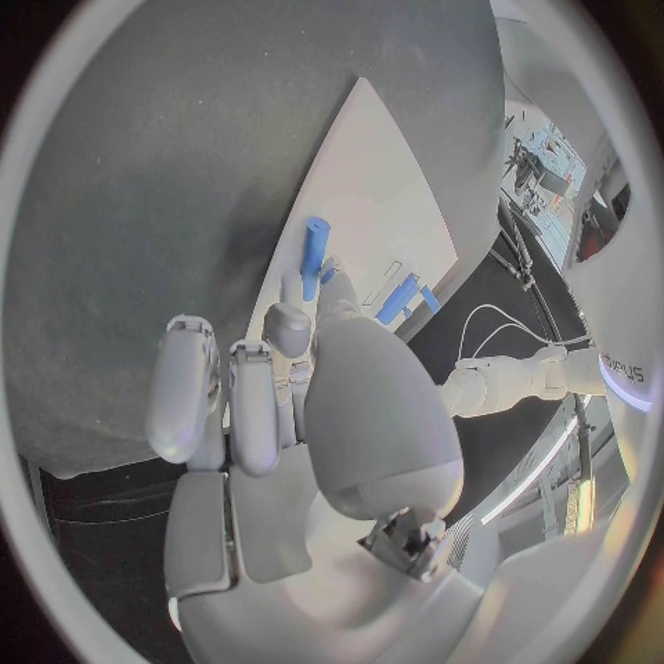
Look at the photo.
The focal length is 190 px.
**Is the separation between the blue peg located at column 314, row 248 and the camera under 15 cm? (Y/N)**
Y

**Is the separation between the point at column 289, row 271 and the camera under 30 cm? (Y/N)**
Y

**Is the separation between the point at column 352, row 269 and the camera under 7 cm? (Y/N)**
N

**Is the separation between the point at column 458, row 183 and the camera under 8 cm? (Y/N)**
N

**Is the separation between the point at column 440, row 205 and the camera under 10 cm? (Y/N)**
N

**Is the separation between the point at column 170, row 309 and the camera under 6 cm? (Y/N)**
N

